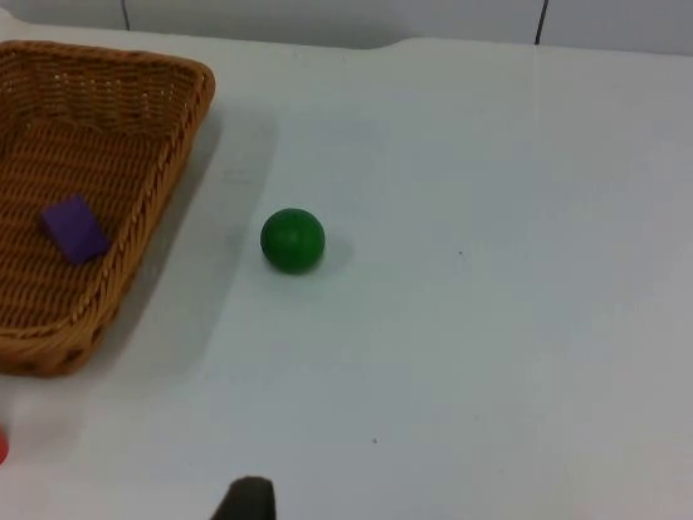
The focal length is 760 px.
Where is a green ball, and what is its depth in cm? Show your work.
Pixel: (292, 233)
Edges: (270, 217), (316, 264)
Apparent size = √((316 - 270)² + (264 - 217)²) = 66 px
Actual size ≈ 4.4 cm
Depth = focal length × actual size / apparent size = 760 × 4.4 / 66 = 50.7 cm
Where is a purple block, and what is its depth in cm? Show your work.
Pixel: (68, 220)
Edges: (58, 204), (90, 258)
Apparent size = √((90 - 58)² + (258 - 204)²) = 63 px
Actual size ≈ 4.1 cm
Depth = focal length × actual size / apparent size = 760 × 4.1 / 63 = 49.5 cm
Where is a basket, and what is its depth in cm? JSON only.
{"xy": [40, 122], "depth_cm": 64.5}
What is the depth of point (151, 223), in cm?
50.4
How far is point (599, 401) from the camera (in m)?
0.463
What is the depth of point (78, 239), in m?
0.520
